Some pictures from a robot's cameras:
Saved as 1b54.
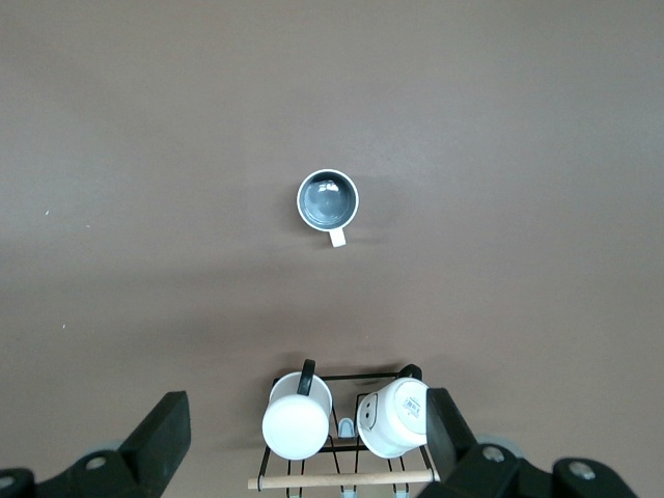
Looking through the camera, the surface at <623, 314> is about 65.4 cm away.
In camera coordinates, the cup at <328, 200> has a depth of 59.9 cm.
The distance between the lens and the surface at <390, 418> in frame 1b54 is 51.1 cm.
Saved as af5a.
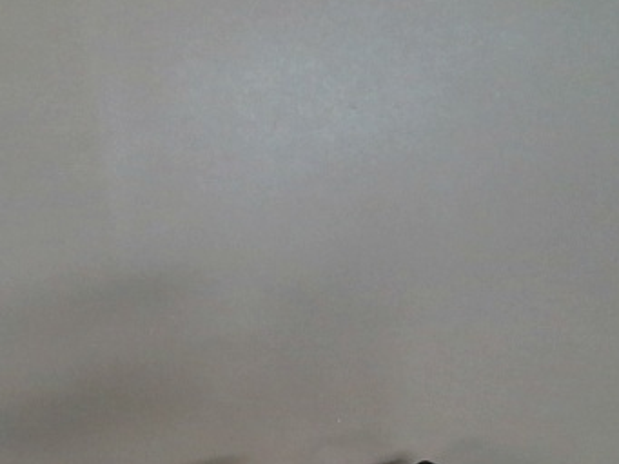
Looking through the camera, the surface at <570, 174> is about 66.1 cm away.
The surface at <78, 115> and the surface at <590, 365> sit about 52.1 cm from each other.
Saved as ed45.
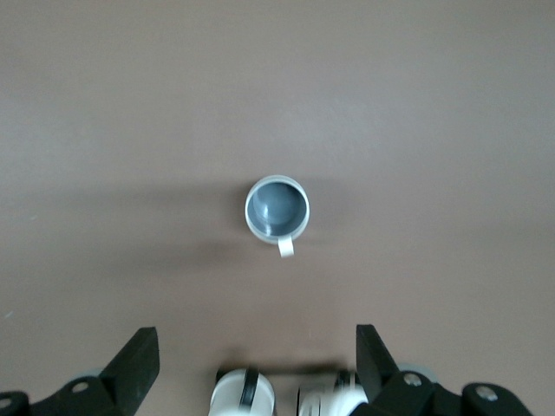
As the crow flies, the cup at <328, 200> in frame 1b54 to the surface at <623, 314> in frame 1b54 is 51.9 cm.
